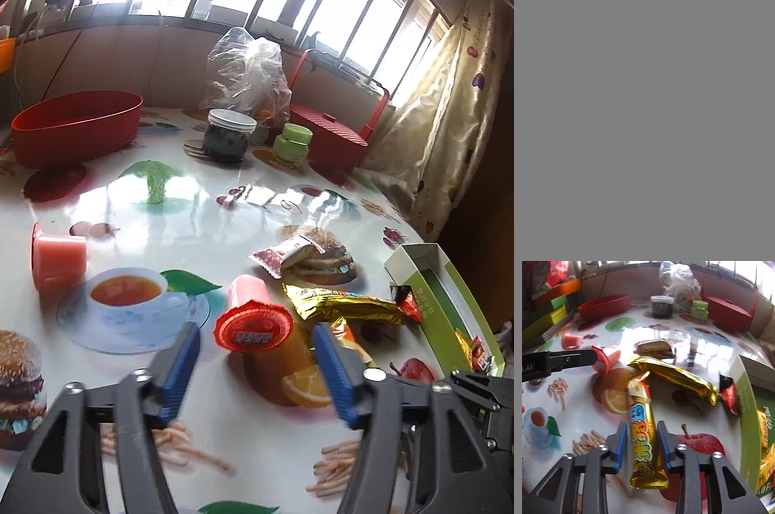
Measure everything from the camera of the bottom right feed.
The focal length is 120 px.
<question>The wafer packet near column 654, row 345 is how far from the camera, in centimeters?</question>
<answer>about 19.5 cm</answer>
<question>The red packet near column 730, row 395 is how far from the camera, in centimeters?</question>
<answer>about 12.3 cm</answer>
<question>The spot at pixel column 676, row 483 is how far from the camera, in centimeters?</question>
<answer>about 8.8 cm</answer>
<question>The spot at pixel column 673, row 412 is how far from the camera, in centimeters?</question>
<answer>about 13.7 cm</answer>
